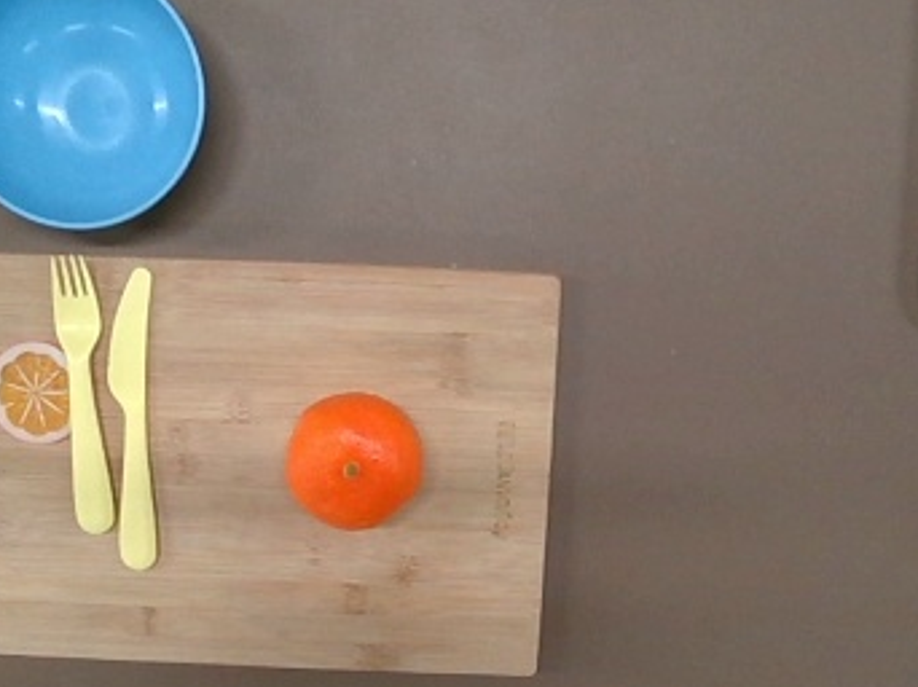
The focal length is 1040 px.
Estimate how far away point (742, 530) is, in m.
0.620
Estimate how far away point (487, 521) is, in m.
0.608
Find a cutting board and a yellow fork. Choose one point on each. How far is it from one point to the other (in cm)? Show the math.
Cutting board: pixel (433, 589), depth ≈ 61.6 cm
Yellow fork: pixel (71, 277), depth ≈ 57.9 cm
Difference in the image plane ≈ 27.0 cm
Depth difference = 61.6 - 57.9 = 3.7 cm
Total distance = √(difference in the image plane² + depth difference²) = √(27.0² + 3.7²) = 27.3 cm
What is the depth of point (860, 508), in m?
0.618
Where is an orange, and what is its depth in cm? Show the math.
Position in the image: (355, 454)
Edge pixels: (355, 393), (355, 530)
Span in the image = 530 - 393 = 137 px
Real span ≈ 7.3 cm
Distance from the camera = focal length · real span / span in the image = 1040 · 7.3 / 137 = 55.4 cm
